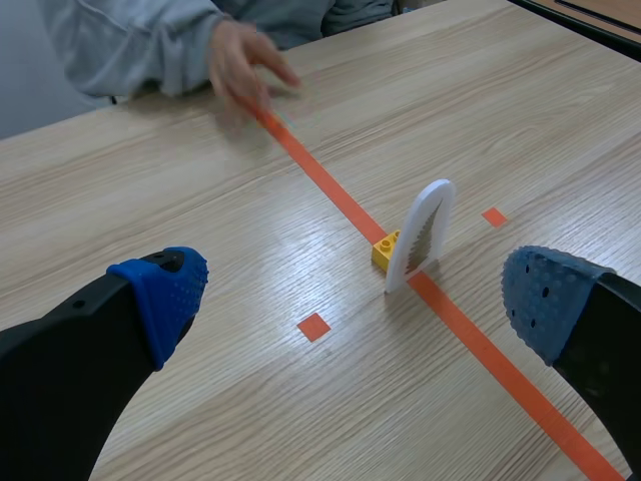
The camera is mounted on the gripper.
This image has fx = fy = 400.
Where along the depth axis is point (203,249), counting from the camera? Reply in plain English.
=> It's roughly 36.2 centimeters from the lens.
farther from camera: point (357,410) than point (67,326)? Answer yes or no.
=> Yes.
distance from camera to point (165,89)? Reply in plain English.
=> Roughly 47.7 centimeters.
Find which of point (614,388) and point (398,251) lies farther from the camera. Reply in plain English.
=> Probably point (398,251).
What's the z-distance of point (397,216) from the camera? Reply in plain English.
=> About 38.7 centimeters from the camera.
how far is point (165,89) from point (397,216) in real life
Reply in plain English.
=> Somewhere around 32.4 centimeters.
